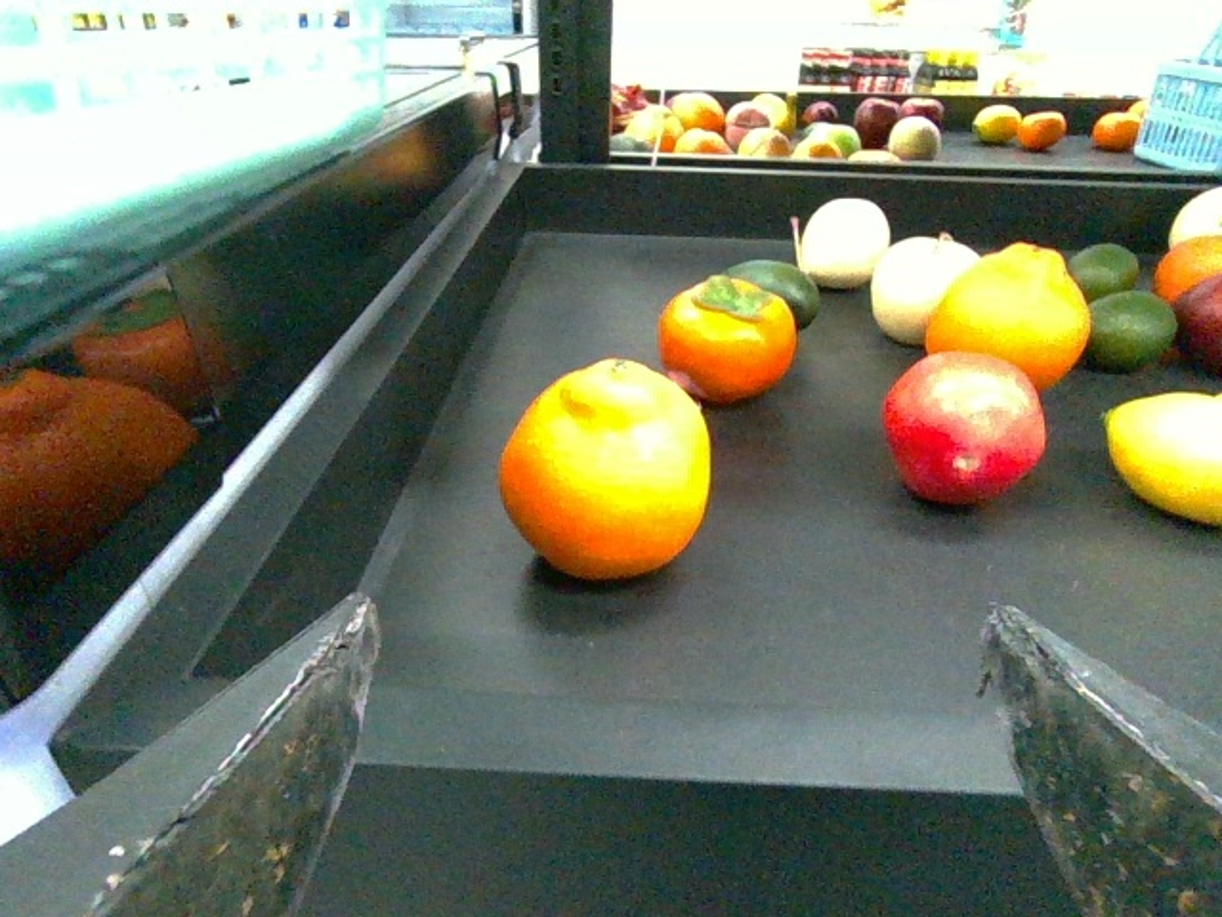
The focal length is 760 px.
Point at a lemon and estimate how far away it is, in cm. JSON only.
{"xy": [1169, 457], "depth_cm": 37.7}
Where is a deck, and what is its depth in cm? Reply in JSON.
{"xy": [802, 595], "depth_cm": 34.7}
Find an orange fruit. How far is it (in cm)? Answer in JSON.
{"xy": [606, 469], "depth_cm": 30.8}
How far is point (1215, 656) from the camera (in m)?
0.320
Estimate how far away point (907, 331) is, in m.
0.576
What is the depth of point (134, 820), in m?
0.062
